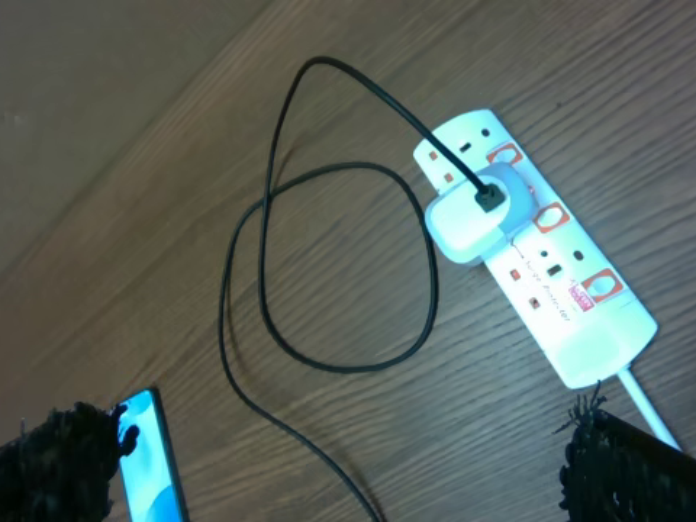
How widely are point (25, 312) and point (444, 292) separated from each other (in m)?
0.599

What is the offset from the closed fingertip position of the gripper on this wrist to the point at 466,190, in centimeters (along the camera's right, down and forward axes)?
(7.8, -8.1, 21.5)

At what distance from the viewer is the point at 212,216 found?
0.500 metres

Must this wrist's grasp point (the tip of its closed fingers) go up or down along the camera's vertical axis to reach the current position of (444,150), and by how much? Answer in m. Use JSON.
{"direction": "up", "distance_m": 0.107}

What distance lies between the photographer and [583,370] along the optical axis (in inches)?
11.68

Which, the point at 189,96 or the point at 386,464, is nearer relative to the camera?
the point at 386,464

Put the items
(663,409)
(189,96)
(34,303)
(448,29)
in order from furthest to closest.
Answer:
1. (34,303)
2. (189,96)
3. (448,29)
4. (663,409)

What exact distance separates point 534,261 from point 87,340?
0.526m

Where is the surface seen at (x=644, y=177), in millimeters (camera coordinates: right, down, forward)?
(199, -56, 313)

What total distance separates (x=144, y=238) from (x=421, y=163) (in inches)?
13.86

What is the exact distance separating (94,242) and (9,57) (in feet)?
0.757

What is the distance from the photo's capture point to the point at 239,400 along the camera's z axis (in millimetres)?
453

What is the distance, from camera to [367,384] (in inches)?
15.42

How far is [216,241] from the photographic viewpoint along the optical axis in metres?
0.492

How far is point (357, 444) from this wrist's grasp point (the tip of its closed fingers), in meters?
0.317

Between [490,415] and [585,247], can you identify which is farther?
[490,415]

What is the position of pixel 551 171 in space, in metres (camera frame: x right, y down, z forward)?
(0.148, -0.065, 0.341)

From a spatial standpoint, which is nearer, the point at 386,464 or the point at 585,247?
the point at 585,247

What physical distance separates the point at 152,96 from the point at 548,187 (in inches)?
17.55

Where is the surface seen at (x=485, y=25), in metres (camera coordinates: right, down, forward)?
(0.112, -0.192, 0.381)

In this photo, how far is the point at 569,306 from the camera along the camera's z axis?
30.3cm

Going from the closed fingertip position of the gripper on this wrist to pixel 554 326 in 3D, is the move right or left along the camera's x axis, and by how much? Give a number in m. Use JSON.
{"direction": "right", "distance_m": 0.135}

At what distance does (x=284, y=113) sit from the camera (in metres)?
0.469

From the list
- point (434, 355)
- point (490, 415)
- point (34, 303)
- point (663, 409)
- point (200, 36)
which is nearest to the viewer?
point (663, 409)

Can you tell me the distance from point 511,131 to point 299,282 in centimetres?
22.1

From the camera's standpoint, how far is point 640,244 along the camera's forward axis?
0.309 m

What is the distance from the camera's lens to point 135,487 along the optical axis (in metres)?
0.495
